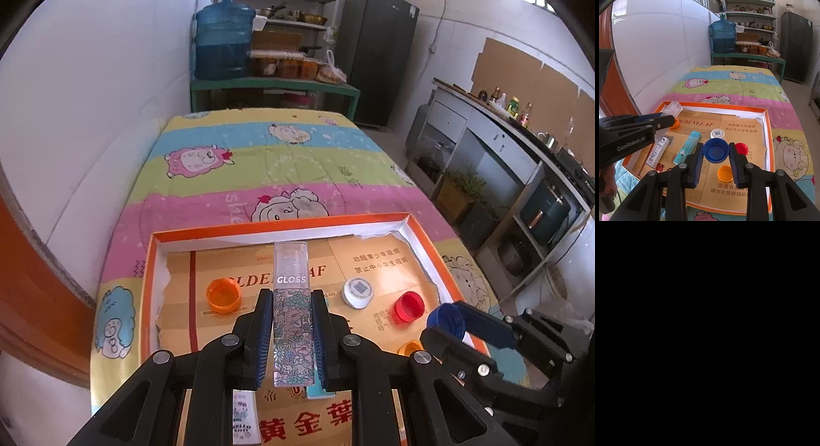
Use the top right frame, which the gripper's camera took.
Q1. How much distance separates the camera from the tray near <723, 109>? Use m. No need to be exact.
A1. 0.27

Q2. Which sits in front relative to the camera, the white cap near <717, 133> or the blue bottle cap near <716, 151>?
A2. blue bottle cap

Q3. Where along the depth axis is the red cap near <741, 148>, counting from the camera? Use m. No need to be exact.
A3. 0.18

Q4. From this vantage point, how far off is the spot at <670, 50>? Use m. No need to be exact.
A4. 0.42

